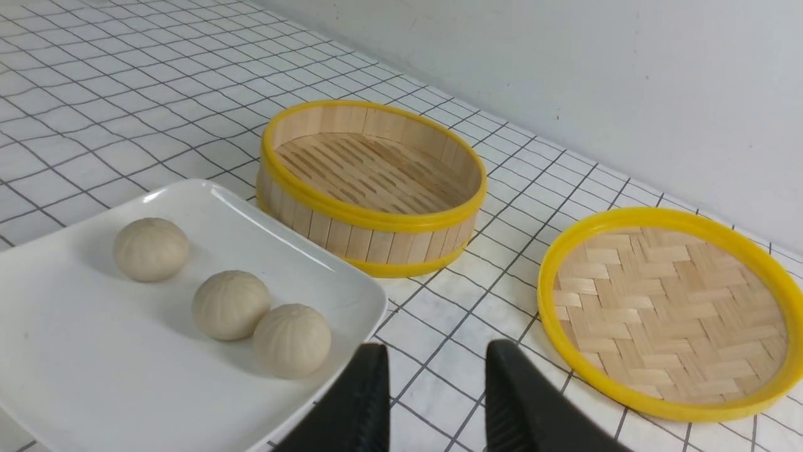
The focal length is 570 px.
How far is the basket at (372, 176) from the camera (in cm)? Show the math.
Real size ≈ 22.3 cm
Opposite edges: (270, 122), (469, 237)
Apparent size = √((469 - 270)² + (237 - 122)²) = 230 px
Depth = focal length · real size / apparent size = 570 · 22.3 / 230 = 55.3 cm
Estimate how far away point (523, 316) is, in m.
0.503
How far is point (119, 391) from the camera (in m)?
0.360
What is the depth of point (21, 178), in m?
0.508
